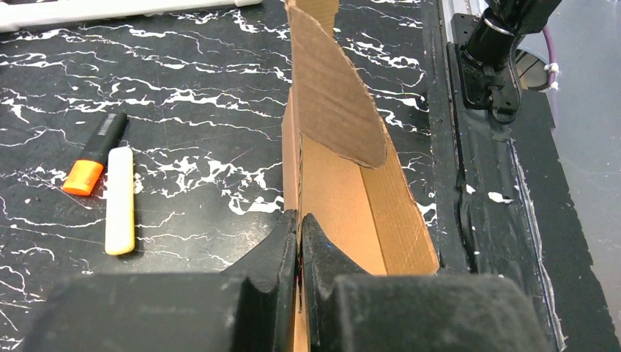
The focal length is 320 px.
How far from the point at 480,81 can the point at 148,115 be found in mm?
436

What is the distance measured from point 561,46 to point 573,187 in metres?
0.271

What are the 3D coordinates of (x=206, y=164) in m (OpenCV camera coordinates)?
(-0.108, -0.016, 0.346)

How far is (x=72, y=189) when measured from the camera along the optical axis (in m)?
0.307

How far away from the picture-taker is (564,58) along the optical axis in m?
0.476

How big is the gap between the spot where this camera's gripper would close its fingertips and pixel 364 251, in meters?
0.130

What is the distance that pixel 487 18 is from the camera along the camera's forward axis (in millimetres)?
403

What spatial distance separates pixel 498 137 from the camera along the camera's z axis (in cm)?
39.3

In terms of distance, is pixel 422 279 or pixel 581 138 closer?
pixel 422 279

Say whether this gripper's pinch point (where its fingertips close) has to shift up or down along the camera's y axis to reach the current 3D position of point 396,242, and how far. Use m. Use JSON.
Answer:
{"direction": "down", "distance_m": 0.033}

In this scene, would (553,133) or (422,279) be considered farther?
(553,133)

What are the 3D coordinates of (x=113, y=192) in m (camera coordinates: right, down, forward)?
(-0.186, 0.013, 0.306)

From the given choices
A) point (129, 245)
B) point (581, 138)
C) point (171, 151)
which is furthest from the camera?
point (581, 138)

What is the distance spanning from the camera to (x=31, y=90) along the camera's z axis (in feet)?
1.257

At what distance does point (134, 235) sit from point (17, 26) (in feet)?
1.219

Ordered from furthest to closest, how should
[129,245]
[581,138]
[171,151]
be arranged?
[581,138]
[171,151]
[129,245]

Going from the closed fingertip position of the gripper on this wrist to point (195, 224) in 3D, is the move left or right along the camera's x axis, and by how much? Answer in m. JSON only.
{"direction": "left", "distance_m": 0.106}

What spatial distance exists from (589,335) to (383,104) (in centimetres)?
30.8

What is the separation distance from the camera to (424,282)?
0.108ft

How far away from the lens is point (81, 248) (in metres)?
0.292

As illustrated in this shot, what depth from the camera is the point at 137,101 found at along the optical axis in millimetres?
385

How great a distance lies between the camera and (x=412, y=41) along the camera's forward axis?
477 mm

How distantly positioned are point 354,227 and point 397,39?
33.8 cm

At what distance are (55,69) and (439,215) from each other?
19.81 inches

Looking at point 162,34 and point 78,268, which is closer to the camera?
point 78,268

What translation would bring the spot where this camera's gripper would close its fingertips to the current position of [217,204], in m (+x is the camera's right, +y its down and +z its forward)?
(-0.087, 0.008, 0.174)

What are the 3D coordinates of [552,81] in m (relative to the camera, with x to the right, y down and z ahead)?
(0.354, -0.139, 0.446)
